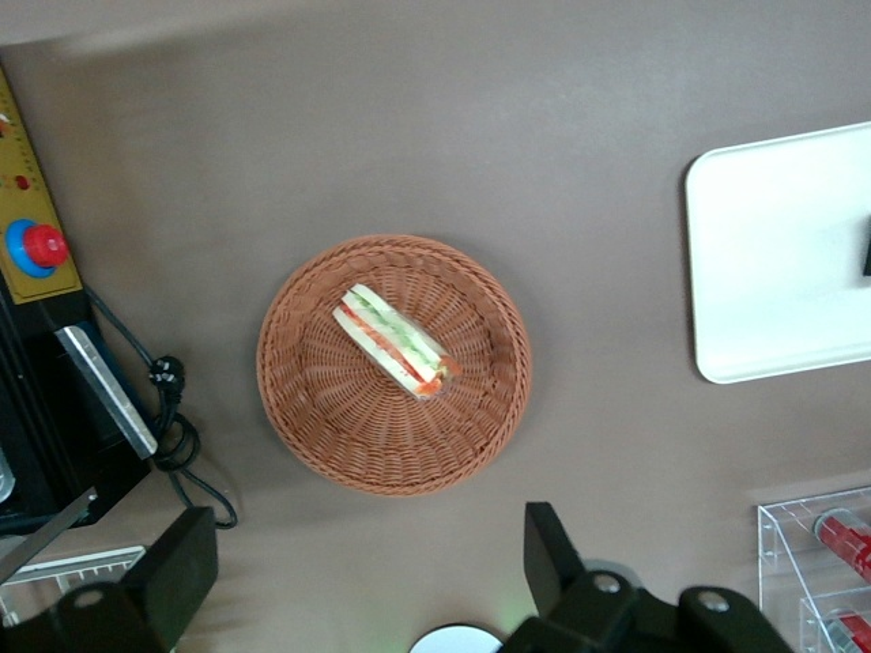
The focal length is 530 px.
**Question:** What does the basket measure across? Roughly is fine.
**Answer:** 291 mm

